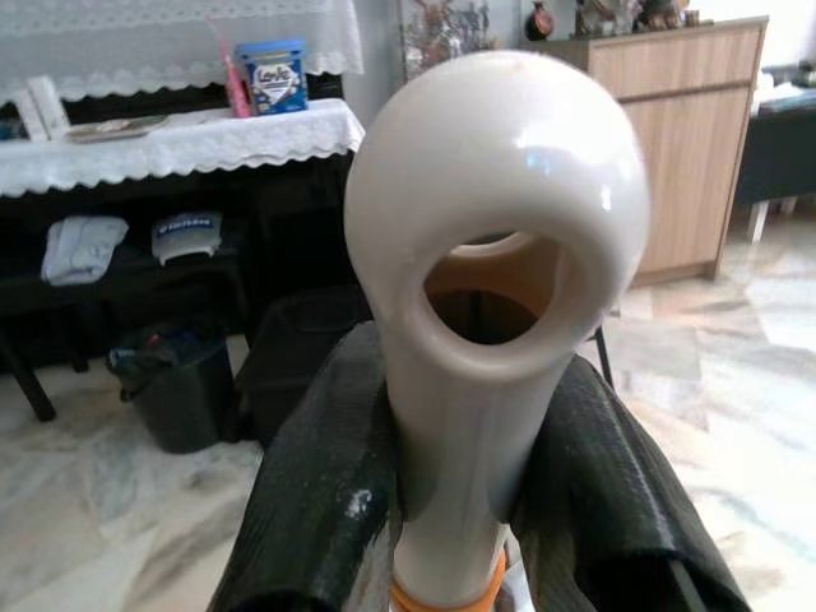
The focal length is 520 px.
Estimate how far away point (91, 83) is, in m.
1.308
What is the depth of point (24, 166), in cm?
115.8
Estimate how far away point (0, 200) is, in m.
1.186
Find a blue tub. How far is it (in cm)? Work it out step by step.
Location: (272, 78)
Edges: (247, 79), (305, 75)
Size in pixels = sqrt((305 - 247)**2 + (79 - 75)**2) = 58 px
Physical size ~ 13.9 cm
Depth = focal length * physical size / size in pixels = 520 * 13.9 / 58 = 124.6 cm
